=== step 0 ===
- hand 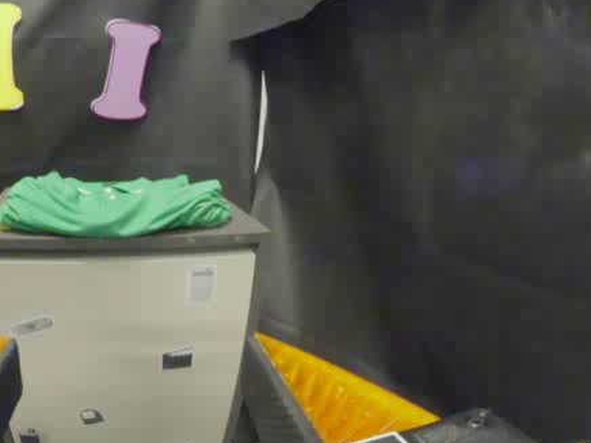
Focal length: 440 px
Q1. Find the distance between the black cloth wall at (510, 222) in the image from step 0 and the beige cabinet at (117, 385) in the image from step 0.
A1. Approx. 24.2 inches.

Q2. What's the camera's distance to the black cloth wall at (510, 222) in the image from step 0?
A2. Approx. 23.5 inches.

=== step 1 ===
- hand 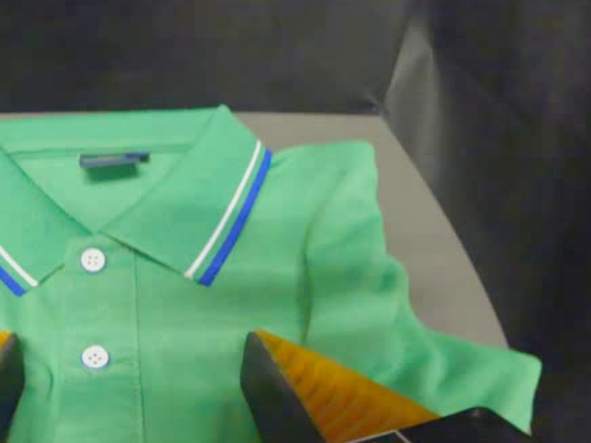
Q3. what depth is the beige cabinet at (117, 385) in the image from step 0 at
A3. Approx. 20.9 inches.

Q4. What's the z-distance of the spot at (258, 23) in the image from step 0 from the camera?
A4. Approx. 34.8 inches.

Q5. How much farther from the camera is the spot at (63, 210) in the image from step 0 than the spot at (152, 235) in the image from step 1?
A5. 12.3 inches.

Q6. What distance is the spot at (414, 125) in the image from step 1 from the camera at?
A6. Approx. 22.6 inches.

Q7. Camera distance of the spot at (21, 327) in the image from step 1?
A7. Approx. 4.7 inches.

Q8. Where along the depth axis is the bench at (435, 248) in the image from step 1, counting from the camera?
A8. Approx. 7.8 inches.

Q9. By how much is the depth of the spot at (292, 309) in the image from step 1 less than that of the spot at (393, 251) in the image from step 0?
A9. 25.7 inches.

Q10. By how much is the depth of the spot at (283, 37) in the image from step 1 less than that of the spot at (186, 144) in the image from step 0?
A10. 21.3 inches.

